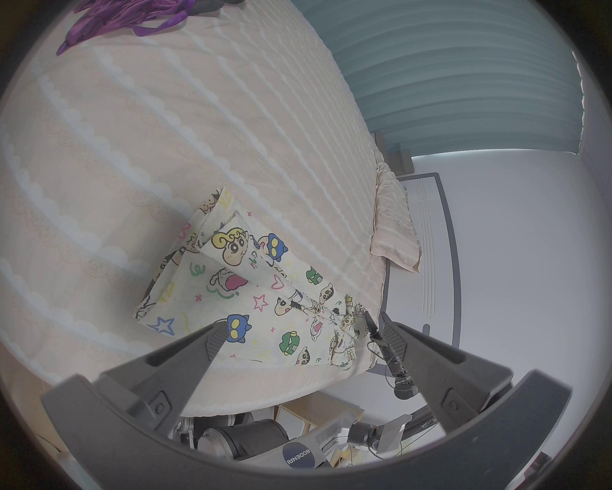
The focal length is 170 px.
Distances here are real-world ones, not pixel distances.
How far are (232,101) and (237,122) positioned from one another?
0.040m

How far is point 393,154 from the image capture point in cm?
137.5

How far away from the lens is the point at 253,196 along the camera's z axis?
227mm

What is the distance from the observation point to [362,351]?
2.043 feet

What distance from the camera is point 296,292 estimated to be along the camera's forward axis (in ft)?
0.923

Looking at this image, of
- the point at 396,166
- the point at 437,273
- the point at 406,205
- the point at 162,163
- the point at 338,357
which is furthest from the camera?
the point at 396,166

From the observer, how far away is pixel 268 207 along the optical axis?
0.249 meters

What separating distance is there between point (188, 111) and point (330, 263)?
391mm

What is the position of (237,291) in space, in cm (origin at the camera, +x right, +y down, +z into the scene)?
(-8.4, 5.8, 19.4)

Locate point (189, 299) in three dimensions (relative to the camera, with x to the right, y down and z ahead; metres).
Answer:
(-0.119, 0.055, 0.144)

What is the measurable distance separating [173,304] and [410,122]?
181.8 cm

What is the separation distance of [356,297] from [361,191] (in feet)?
1.401

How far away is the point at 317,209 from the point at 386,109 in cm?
140.8

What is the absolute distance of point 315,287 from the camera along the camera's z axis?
0.340 m

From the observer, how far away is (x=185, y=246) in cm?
14.9

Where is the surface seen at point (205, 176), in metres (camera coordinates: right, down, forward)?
(-0.119, -0.082, 0.172)

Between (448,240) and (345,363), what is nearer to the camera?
(345,363)

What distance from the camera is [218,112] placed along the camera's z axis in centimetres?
17.6

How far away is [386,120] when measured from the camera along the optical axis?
1.141 meters

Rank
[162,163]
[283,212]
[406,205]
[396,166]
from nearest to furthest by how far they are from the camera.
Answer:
[162,163]
[283,212]
[406,205]
[396,166]

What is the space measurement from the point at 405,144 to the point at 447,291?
54.94 inches

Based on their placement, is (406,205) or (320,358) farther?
(406,205)

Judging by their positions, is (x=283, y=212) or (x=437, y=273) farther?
(x=437, y=273)
